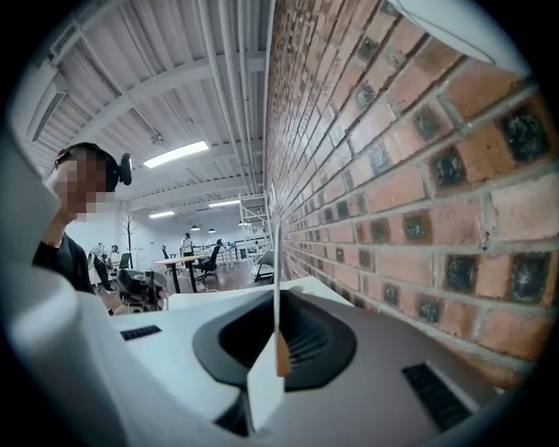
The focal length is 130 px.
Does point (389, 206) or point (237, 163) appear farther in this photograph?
point (237, 163)

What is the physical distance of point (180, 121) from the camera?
4.927ft

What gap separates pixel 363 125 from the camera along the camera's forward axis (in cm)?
18.6

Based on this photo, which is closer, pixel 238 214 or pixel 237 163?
pixel 237 163

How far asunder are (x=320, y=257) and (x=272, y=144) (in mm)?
1215

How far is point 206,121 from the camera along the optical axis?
5.545ft

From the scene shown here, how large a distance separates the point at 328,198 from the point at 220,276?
366.6 cm

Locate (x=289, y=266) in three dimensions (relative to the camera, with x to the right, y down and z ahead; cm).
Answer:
(11.0, 41.9, 123.1)

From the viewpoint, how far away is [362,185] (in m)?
0.232

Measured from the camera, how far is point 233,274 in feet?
10.963

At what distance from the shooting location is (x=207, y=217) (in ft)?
14.026

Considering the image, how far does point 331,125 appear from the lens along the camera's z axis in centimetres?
27.9

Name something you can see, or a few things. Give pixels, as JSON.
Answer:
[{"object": "card", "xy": [276, 279]}]

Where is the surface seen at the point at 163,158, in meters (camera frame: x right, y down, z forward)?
(-1.762, -1.003, 1.532)

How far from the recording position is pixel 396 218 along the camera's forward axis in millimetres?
168

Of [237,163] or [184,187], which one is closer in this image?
[237,163]

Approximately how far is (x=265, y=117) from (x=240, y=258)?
4.088 metres

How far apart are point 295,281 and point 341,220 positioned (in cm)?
30.7
